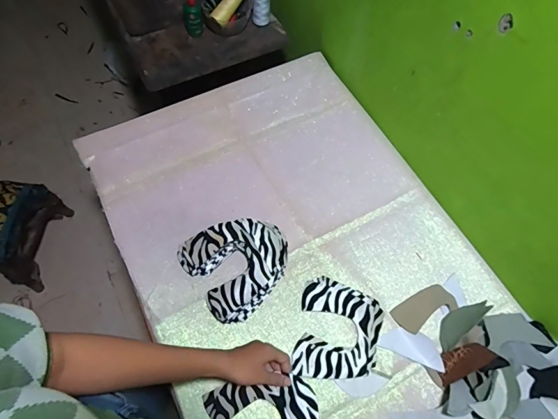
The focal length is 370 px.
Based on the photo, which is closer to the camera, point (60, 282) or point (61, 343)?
point (61, 343)

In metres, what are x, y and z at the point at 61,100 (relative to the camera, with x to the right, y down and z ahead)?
(-1.071, -0.534, 1.733)

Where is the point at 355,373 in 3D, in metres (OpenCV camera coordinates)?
(0.122, 0.267, 0.612)

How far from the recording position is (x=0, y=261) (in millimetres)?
1100

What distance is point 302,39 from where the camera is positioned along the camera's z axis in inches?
37.36

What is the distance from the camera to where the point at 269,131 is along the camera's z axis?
824 millimetres

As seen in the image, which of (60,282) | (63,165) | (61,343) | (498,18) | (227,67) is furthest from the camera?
(63,165)

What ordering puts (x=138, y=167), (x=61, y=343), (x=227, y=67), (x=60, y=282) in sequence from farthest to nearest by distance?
1. (x=60, y=282)
2. (x=227, y=67)
3. (x=138, y=167)
4. (x=61, y=343)

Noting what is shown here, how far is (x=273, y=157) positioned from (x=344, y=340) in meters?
0.390

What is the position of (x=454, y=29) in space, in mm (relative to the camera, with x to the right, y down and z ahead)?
(267, -278, 575)

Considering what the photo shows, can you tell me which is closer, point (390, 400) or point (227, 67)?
point (390, 400)

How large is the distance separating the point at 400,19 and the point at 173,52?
0.546 meters

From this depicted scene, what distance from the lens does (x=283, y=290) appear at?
0.663m

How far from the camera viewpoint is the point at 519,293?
0.678m

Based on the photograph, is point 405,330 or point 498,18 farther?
point 405,330

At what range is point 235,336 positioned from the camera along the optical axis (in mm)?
634

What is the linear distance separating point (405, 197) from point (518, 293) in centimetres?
25.6

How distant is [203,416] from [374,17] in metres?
0.769

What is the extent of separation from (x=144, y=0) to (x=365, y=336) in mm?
1021

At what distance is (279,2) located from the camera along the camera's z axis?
997 mm

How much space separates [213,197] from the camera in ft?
2.430

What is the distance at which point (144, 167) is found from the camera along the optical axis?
75.8 cm

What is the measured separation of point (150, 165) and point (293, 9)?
559 mm
